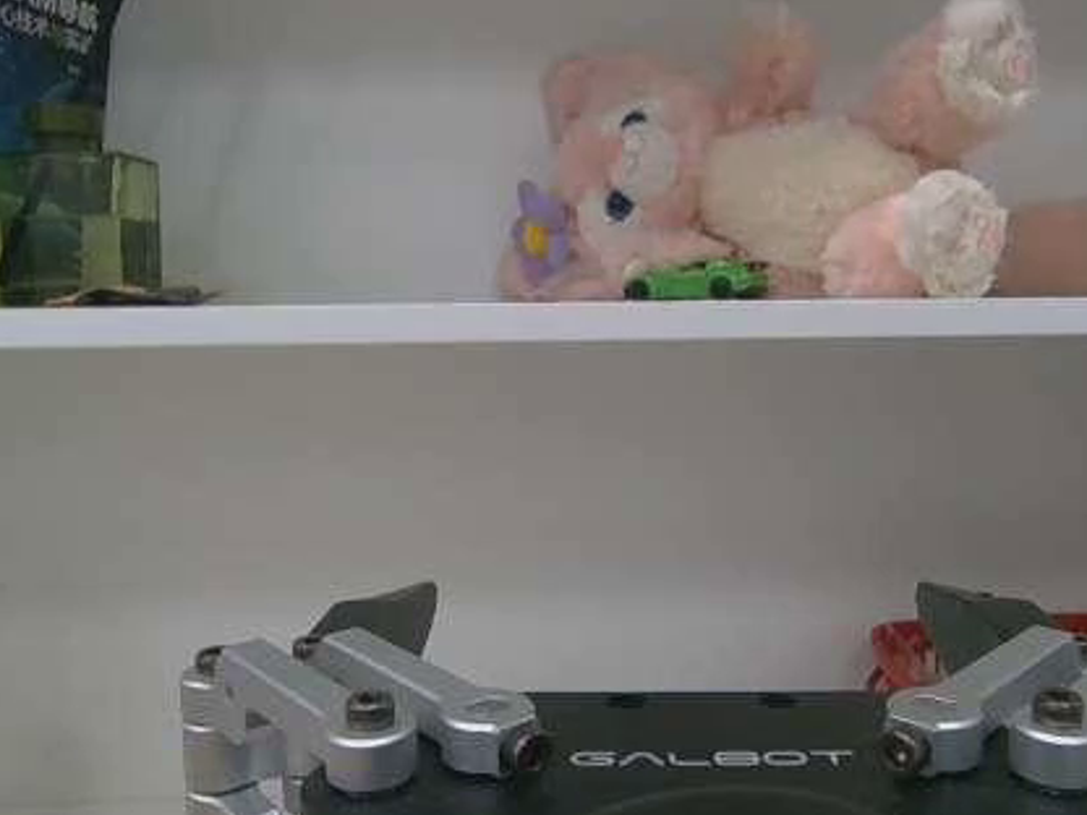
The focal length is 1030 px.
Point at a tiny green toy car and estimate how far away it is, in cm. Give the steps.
Position in the image: (717, 280)
Edges: (631, 279), (766, 279)
Size in pixels = 766 − 631 = 135 px
True size ≈ 7.6 cm
Distance = focal length × true size ÷ size in pixels = 1030 × 7.6 ÷ 135 = 58.0 cm
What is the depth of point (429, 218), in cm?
71.2
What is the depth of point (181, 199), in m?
0.700
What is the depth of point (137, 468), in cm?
70.8
